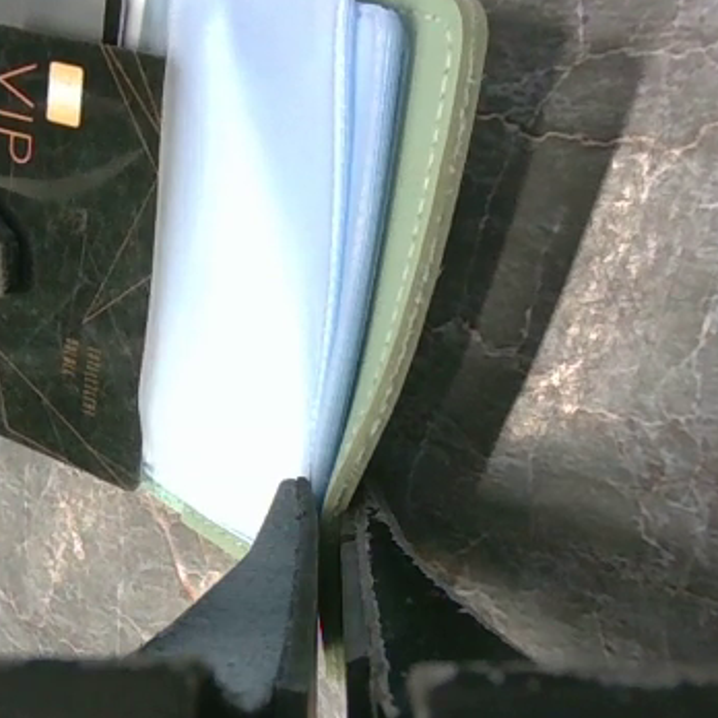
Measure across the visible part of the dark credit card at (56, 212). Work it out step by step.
Actual size ≈ 8.5 cm
Edges: (43, 450), (67, 40)
Size in pixels = sqrt((67 - 43)^2 + (450 - 40)^2) = 411 px
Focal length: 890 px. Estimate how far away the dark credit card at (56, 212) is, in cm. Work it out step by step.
Distance = focal length * actual size / size in pixels = 890 * 8.5 / 411 = 18.4 cm
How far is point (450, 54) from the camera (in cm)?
11.8
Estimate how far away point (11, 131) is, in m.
0.182
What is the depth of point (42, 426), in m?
0.195
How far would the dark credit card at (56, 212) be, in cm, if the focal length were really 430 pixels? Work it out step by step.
Distance = focal length * actual size / size in pixels = 430 * 8.5 / 411 = 8.9 cm
